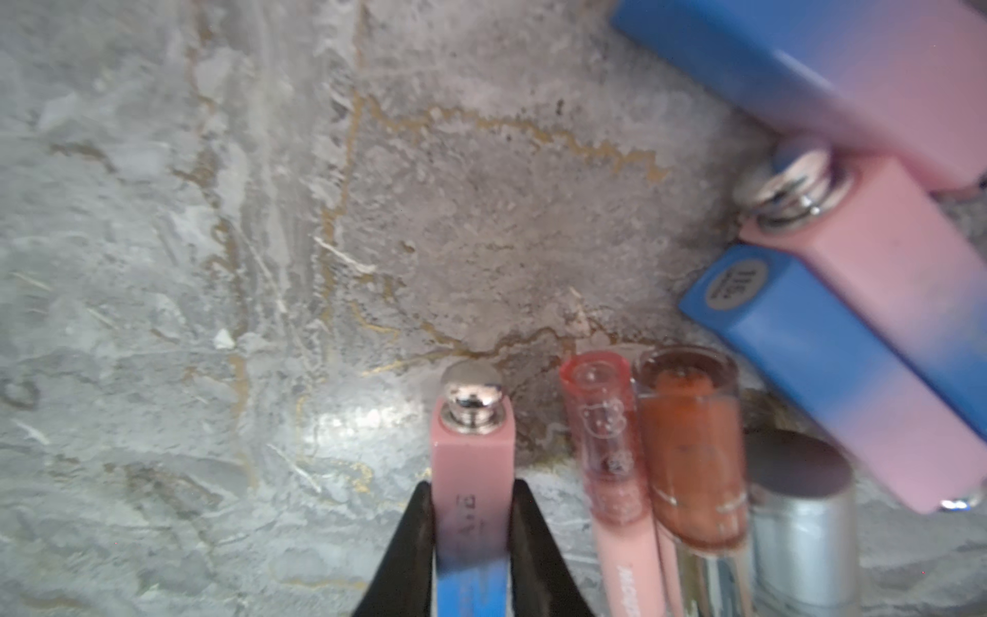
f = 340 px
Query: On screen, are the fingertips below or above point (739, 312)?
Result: In the shot, the fingertips are below point (739, 312).
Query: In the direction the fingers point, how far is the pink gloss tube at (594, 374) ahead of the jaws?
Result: 0.9 centimetres ahead.
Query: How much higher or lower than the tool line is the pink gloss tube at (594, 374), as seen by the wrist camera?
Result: Should be 3.4 centimetres up.
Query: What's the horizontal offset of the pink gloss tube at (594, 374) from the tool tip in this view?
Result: 3.0 centimetres to the right.
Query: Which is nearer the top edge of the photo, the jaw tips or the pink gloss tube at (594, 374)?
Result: The pink gloss tube at (594, 374) is closer to the top edge than the jaw tips.
